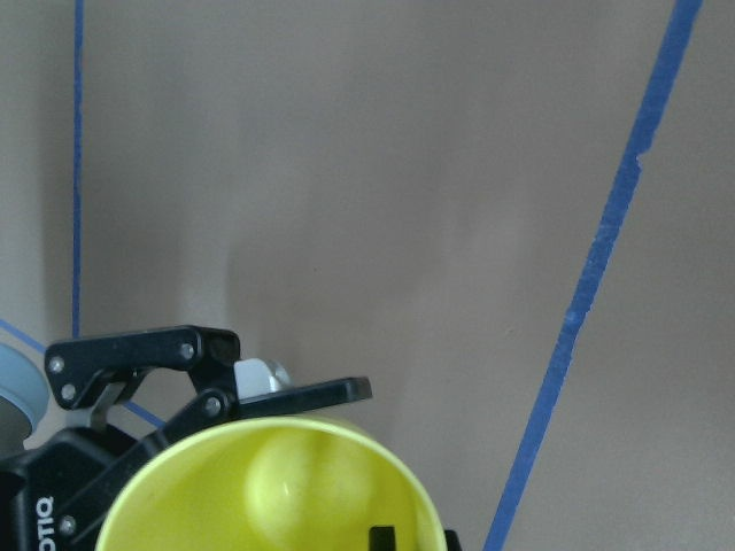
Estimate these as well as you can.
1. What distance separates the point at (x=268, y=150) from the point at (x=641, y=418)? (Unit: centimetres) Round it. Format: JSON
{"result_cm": 26}
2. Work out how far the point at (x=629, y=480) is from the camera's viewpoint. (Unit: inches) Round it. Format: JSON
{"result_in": 11}
